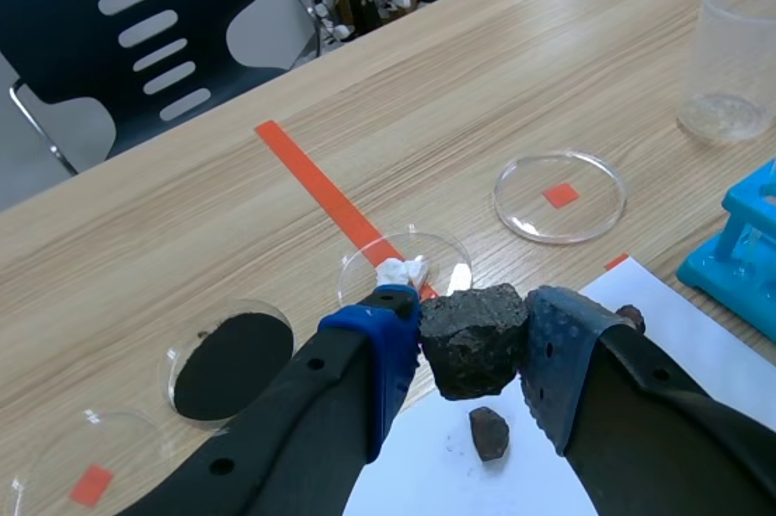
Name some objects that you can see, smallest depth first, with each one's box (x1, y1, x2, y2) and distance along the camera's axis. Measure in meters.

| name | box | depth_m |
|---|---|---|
| clear petri dish | [159, 300, 295, 429] | 0.350 |
| black powder | [174, 313, 293, 421] | 0.351 |
| white crumpled material | [376, 257, 429, 292] | 0.363 |
| clear petri dish | [337, 226, 473, 306] | 0.378 |
| clear petri dish | [494, 150, 626, 244] | 0.400 |

